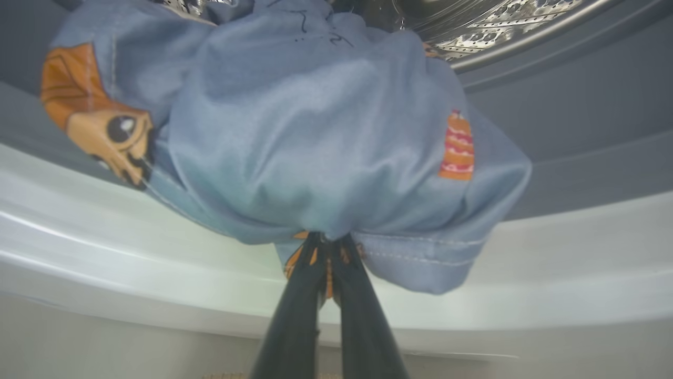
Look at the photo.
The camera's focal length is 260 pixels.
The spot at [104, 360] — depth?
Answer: Along the camera's viewing axis, the spot at [104, 360] is 11.2 inches out.
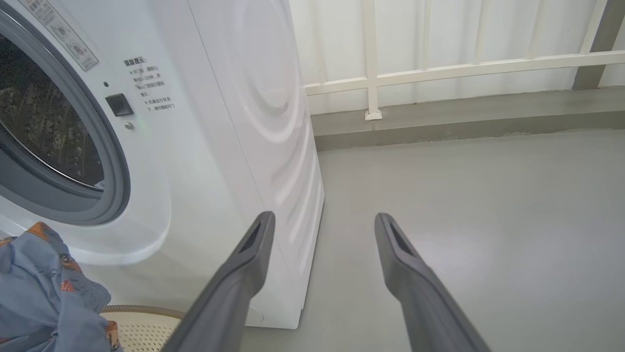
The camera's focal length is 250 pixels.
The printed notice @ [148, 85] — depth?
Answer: Along the camera's viewing axis, the printed notice @ [148, 85] is 8.4 inches out.
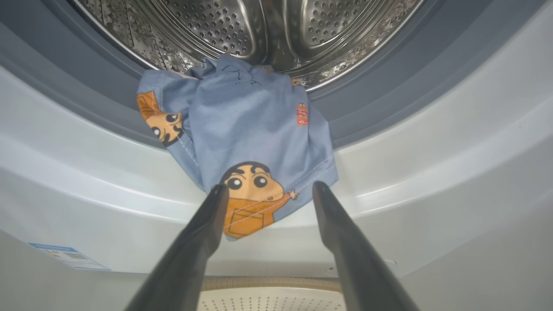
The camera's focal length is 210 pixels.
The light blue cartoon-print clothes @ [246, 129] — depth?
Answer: Along the camera's viewing axis, the light blue cartoon-print clothes @ [246, 129] is 5.6 inches out.
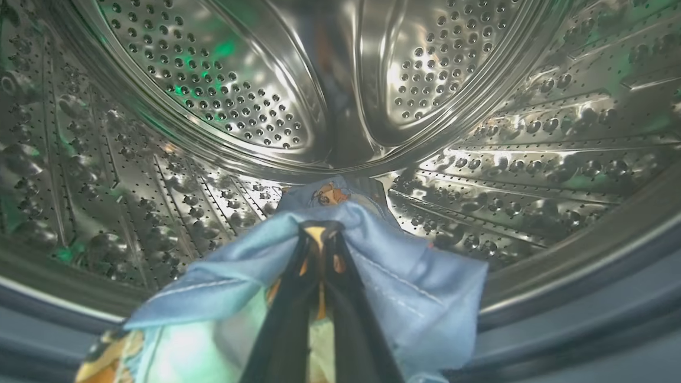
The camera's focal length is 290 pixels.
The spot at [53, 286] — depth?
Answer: Along the camera's viewing axis, the spot at [53, 286] is 4.9 inches out.
